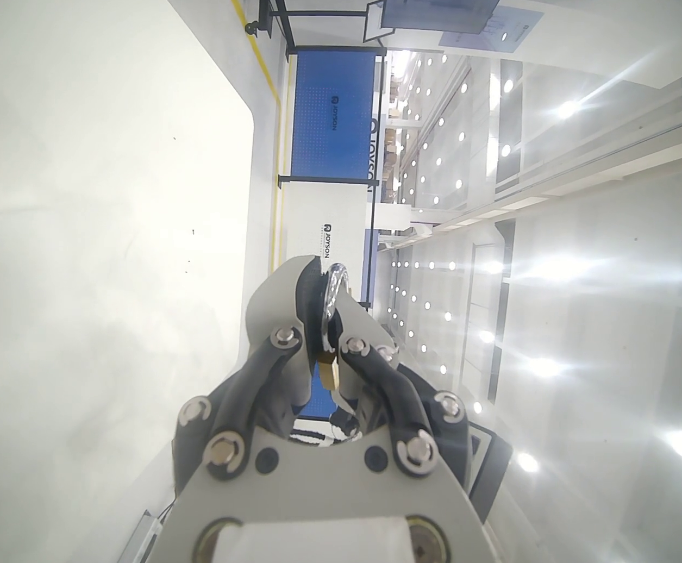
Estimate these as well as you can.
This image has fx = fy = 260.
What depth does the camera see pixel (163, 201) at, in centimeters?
31.8cm from the camera.

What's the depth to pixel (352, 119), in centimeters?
About 295.5cm.

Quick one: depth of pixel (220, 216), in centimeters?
Depth: 47.4cm.

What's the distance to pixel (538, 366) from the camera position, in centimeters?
The depth is 388.0cm.

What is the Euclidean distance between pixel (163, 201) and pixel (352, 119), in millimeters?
My estimate is 3195mm.

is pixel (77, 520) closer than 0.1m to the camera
no

